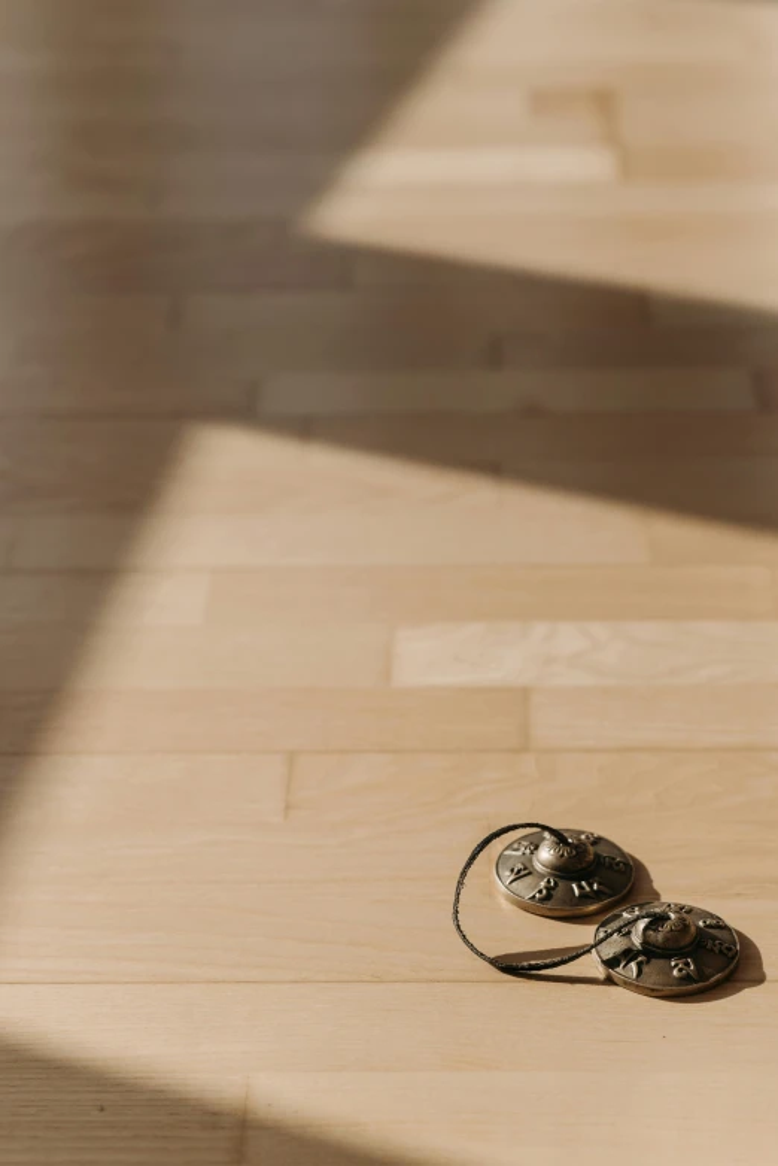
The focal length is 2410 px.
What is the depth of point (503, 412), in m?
1.440
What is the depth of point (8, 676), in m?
1.244
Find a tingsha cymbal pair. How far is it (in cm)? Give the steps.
Position in the image: (596, 887)
Endpoints: (474, 849), (731, 974)
Apparent size = sqrt((731 - 474)^2 + (974 - 849)^2) = 286 px
Physical size ≈ 12.8 cm
Distance from the camera = focal length * physical size / apparent size = 2410 * 12.8 / 286 = 107.9 cm
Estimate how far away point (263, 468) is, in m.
1.394
